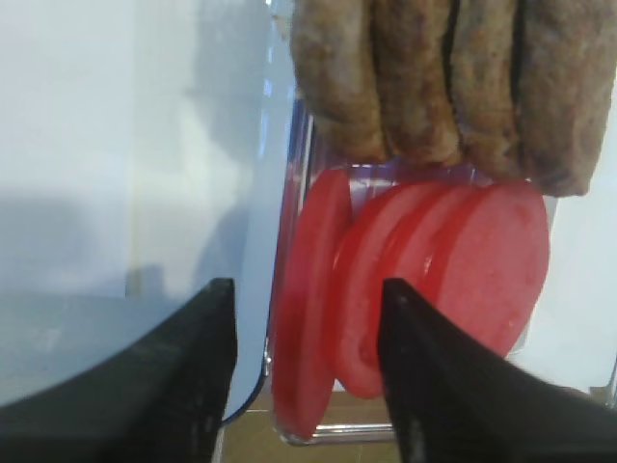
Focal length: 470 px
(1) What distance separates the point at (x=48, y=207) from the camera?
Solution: ~16.2cm
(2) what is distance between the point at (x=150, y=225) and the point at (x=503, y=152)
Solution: ~12.1cm
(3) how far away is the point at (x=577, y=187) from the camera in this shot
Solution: ~15.3cm
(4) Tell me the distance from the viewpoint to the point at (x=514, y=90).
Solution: ~12.9cm
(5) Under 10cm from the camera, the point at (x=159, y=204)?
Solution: no
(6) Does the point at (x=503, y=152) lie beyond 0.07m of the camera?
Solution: yes
